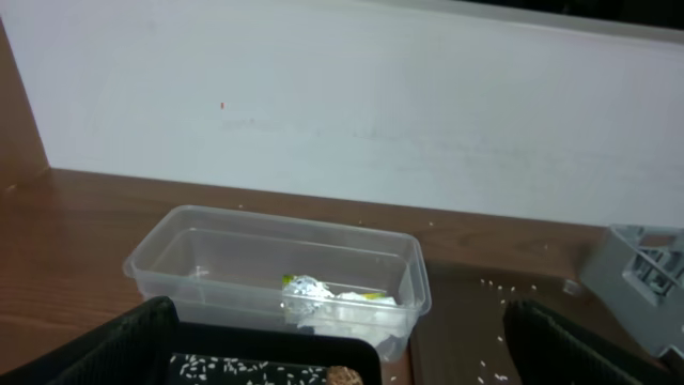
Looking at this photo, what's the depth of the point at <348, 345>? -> 0.370m
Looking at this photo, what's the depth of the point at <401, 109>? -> 0.621m
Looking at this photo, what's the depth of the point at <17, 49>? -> 0.579m
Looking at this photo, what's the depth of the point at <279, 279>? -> 0.487m
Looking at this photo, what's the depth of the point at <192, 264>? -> 0.480m
